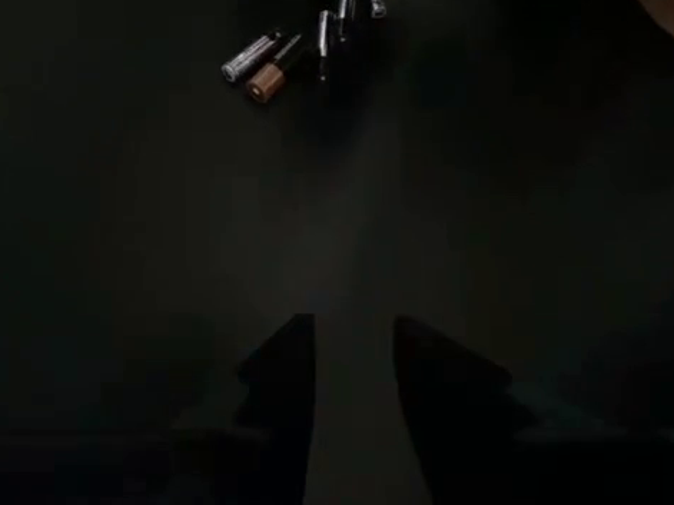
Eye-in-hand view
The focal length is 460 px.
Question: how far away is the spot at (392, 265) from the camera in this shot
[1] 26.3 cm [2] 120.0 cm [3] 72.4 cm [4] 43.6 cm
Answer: 1

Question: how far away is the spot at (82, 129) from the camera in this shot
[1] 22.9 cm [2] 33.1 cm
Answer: 1

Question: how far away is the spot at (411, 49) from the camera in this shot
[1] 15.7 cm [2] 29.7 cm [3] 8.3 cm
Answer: 2

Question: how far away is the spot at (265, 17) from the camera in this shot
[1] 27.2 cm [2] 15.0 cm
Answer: 1

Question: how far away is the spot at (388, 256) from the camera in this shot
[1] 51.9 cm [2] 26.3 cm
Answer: 2

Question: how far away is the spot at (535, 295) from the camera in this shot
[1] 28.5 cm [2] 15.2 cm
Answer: 1

